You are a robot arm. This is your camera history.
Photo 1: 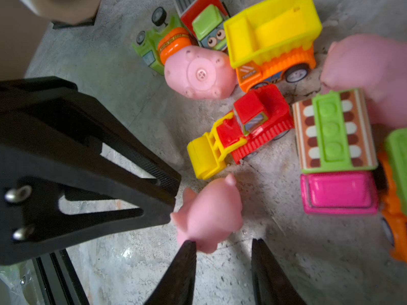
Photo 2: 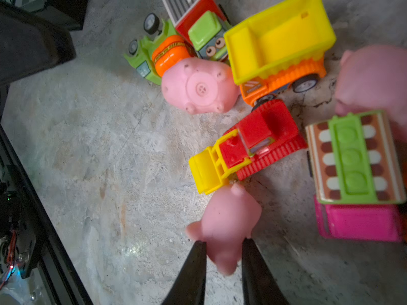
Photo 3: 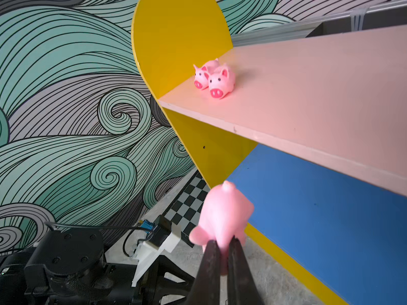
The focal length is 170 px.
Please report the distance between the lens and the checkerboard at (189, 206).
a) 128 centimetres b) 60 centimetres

b) 60 centimetres

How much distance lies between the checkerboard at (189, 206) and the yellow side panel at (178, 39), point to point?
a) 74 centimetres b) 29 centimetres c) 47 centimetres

c) 47 centimetres

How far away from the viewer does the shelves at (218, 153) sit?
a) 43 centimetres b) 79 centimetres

a) 43 centimetres

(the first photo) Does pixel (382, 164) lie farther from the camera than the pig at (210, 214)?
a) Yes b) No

b) No

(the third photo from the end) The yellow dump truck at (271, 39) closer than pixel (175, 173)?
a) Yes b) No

a) Yes

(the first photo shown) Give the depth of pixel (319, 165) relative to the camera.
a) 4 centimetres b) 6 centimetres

b) 6 centimetres

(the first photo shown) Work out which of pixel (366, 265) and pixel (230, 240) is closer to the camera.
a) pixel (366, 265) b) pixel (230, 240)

a) pixel (366, 265)

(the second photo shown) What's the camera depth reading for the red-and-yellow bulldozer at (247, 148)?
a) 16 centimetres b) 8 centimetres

b) 8 centimetres

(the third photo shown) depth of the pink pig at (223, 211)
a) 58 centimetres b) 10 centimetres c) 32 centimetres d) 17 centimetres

b) 10 centimetres

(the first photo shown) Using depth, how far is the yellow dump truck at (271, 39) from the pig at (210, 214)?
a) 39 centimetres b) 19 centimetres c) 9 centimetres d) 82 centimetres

c) 9 centimetres

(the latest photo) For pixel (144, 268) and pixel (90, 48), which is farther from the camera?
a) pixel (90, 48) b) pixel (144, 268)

a) pixel (90, 48)

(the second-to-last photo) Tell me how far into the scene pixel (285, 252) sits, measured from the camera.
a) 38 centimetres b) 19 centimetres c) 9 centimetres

c) 9 centimetres

